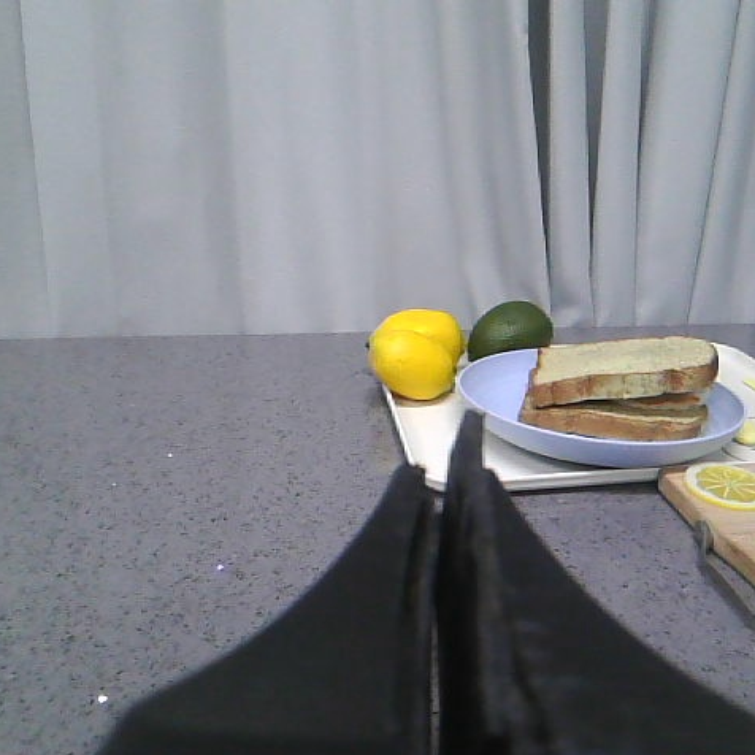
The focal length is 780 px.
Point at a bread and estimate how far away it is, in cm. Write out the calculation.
Position in the image: (627, 368)
Edge pixels: (530, 378), (718, 359)
Apparent span = √((718 − 530)² + (378 − 359)²) = 189 px
True span ≈ 13.9 cm
Distance = focal length × true span / apparent span = 780 × 13.9 / 189 = 57.4 cm
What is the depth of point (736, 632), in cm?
40.4
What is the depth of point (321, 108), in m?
0.770
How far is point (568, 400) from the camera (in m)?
0.580
